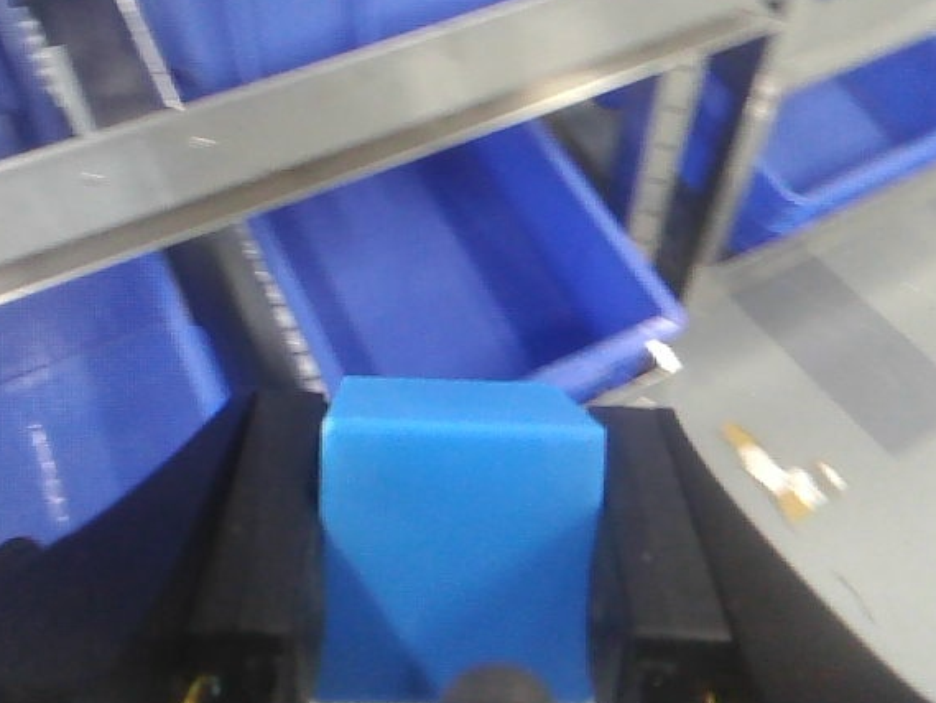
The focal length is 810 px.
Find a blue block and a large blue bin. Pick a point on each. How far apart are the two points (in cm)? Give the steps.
Blue block: pixel (461, 488), depth ≈ 9.1 cm
Large blue bin: pixel (63, 392), depth ≈ 90.1 cm
Offset across the image ≈ 41.8 cm
Depth offset = 90.1 − 9.1 = 81.0 cm
Total distance = √(offset across the image² + depth offset²) = √(41.8² + 81.0²) = 91.1 cm
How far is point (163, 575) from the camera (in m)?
0.071
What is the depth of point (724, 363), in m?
1.242
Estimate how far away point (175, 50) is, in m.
0.505
